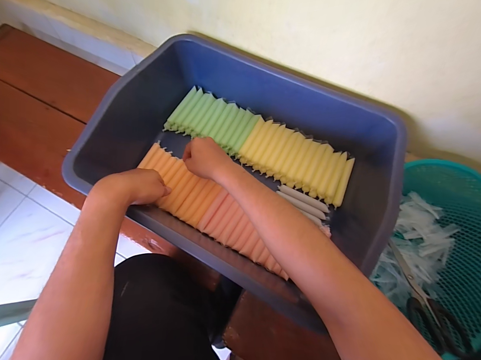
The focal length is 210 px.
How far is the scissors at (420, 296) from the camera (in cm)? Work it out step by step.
Edges: (388, 244), (472, 347)
Actual size across the view ≈ 22.1 cm
Apparent size = √((472 - 388)² + (347 - 244)²) = 133 px
Depth = focal length × actual size / apparent size = 210 × 22.1 / 133 = 34.9 cm
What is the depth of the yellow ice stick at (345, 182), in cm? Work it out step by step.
Edges: (352, 158), (335, 208)
Actual size across the view ≈ 11.3 cm
Apparent size = √((352 - 335)² + (208 - 158)²) = 53 px
Depth = focal length × actual size / apparent size = 210 × 11.3 / 53 = 44.8 cm
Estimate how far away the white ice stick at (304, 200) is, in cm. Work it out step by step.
Edges: (278, 186), (329, 211)
Actual size across the view ≈ 11.9 cm
Apparent size = √((329 - 278)² + (211 - 186)²) = 57 px
Depth = focal length × actual size / apparent size = 210 × 11.9 / 57 = 43.8 cm
